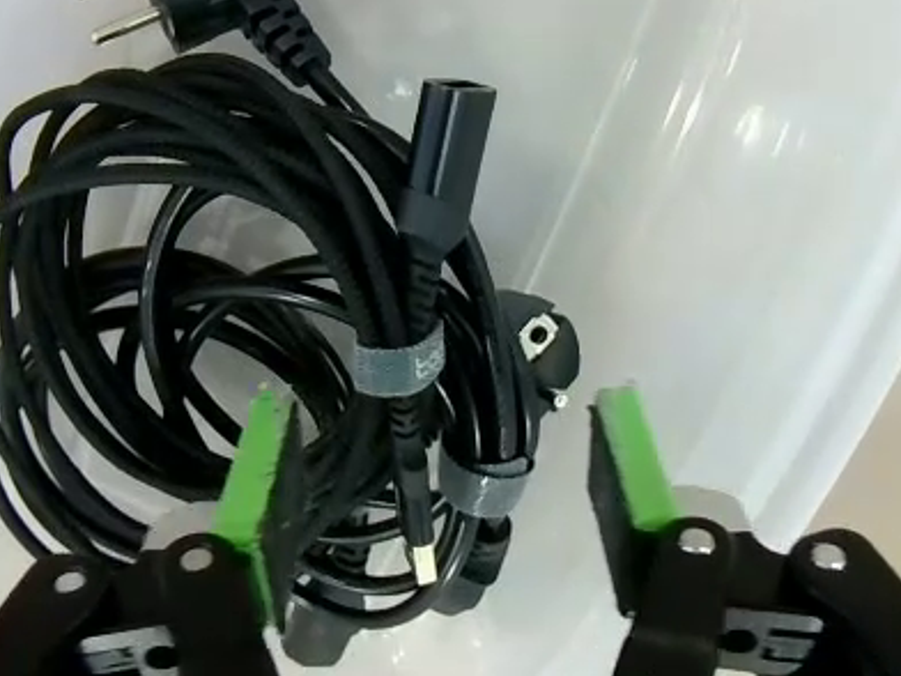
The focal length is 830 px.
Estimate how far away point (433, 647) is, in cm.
30.9
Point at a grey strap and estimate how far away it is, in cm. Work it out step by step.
Position in the image: (387, 373)
Endpoints: (355, 378), (444, 353)
Span in pixels = sqrt((444 - 355)**2 + (378 - 353)**2) = 92 px
Physical span ~ 1.9 cm
Distance from the camera = focal length * physical span / span in pixels = 830 * 1.9 / 92 = 17.1 cm
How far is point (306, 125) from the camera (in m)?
0.165
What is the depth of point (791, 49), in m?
0.213
